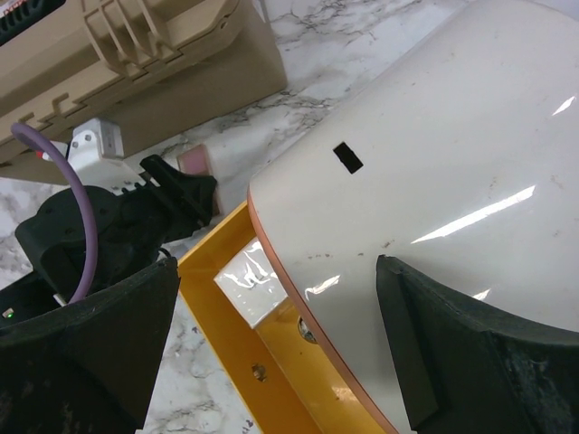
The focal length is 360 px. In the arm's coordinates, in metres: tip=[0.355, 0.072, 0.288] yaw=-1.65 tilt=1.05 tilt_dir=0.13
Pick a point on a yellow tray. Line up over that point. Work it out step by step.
Yellow tray: at (294, 393)
Going straight down, the gripper lands at: (295, 266)
Gap right in the picture ~ -0.061 m
Gap up in the picture ~ -0.109 m
Picture right, in the arm's axes = (cos(yaw), sin(yaw)) = (cos(-1.65), sin(-1.65)) = (-0.079, -0.997)
Picture up, in the arm's axes = (-sin(yaw), cos(yaw)) = (0.997, -0.079)
Move = gap right * picture right + gap up * picture up = -0.061 * (-0.079, -0.997) + (-0.109) * (0.997, -0.079) = (-0.104, 0.069) m
Goal = tip + move = (0.355, 0.072) + (-0.104, 0.069) = (0.251, 0.141) m
Length of the move = sqrt((-0.104)**2 + 0.069**2) = 0.125 m
Lined up before the move (within 0.02 m)? 0.125 >= 0.02, so no
